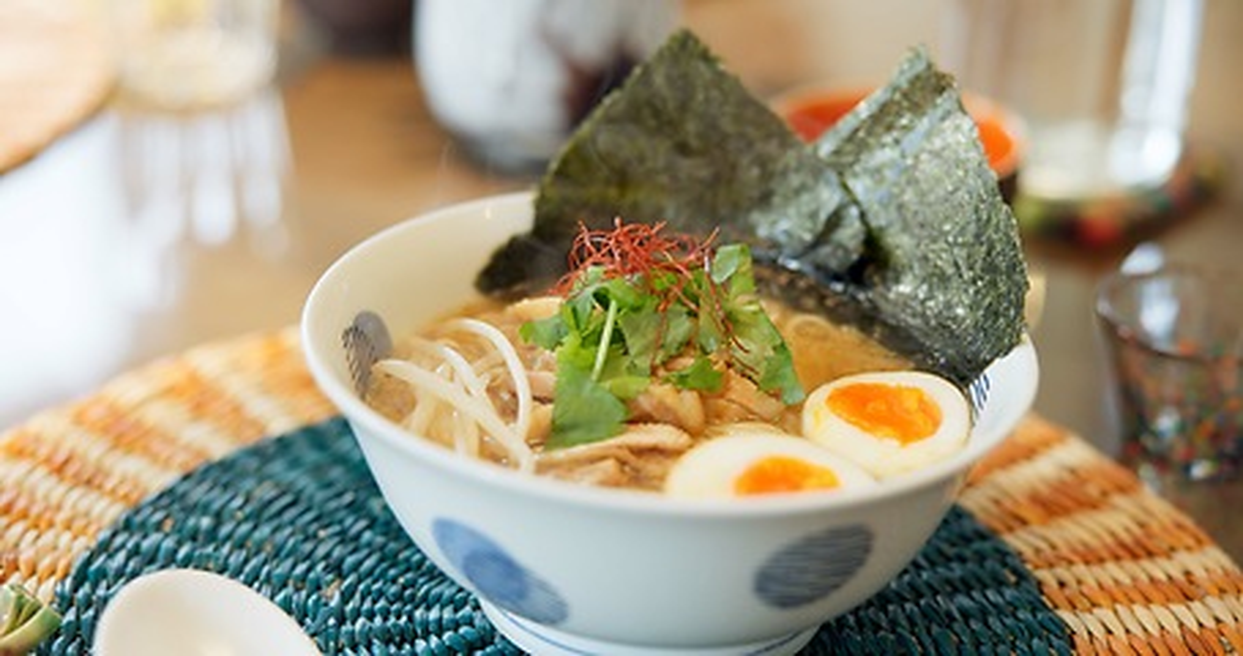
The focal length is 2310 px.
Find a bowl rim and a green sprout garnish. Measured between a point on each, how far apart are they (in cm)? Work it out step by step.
Bowl rim: at (599, 493), depth ≈ 56.5 cm
Green sprout garnish: at (654, 326), depth ≈ 65.8 cm
Offset in the image plane ≈ 4.3 cm
Depth offset = 65.8 - 56.5 = 9.3 cm
Total distance = sqrt(offset in the image plane^2 + depth offset^2) = sqrt(4.3^2 + 9.3^2) = 10.2 cm
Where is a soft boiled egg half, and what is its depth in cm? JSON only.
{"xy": [760, 468], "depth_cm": 61.8}
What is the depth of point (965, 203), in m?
0.695
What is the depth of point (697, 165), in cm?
75.9
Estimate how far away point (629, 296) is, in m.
0.654
